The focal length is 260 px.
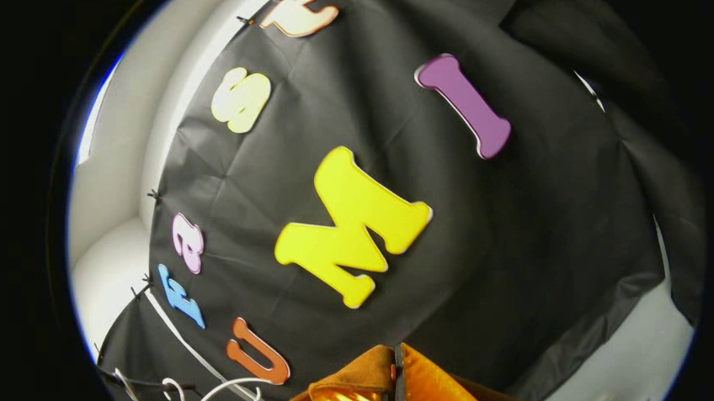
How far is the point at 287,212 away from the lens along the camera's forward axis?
1.771 ft

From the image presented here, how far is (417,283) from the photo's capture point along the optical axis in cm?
51.3

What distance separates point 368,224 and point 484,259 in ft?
0.875

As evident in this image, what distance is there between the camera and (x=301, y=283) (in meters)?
0.571

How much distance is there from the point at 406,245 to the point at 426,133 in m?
0.259

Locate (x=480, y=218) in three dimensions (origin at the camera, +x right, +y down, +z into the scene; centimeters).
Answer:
(24.8, 3.3, 47.5)

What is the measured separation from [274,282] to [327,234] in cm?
22.0

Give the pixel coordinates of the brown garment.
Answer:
(351,372)

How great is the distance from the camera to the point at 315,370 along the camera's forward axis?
57.7 centimetres

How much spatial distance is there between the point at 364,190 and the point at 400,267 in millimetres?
199

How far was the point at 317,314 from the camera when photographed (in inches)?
22.50

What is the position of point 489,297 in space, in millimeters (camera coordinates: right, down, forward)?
(314, 247, 503)

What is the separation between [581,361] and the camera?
0.464 metres

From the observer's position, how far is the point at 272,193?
538mm

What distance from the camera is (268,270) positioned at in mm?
587
